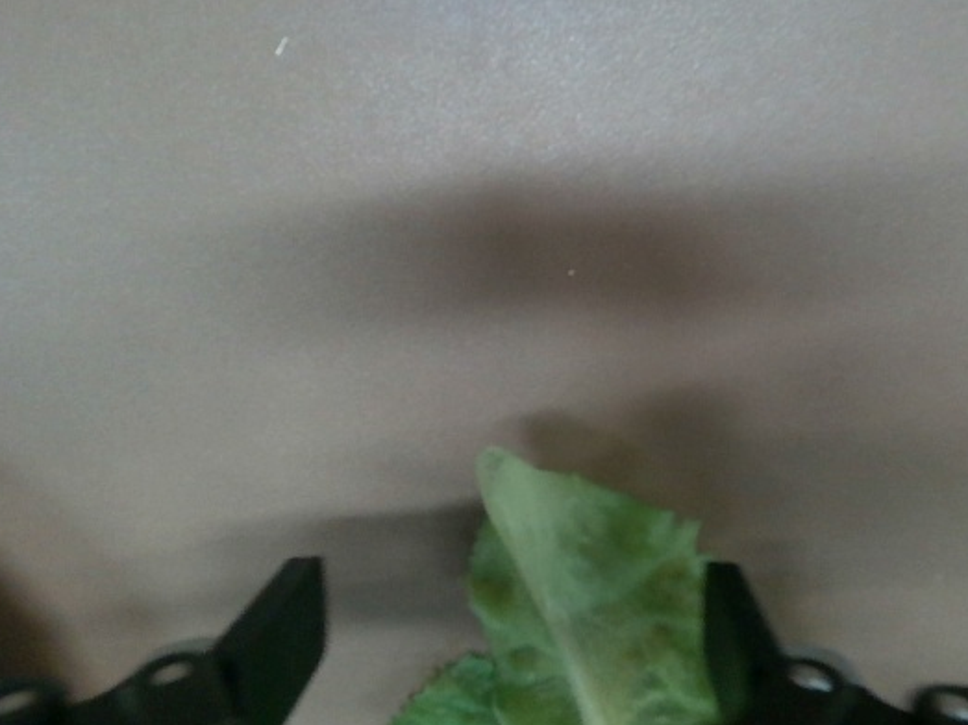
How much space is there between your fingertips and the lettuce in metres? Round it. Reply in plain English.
The lettuce sits 0.03 metres from the gripper's fingertips.
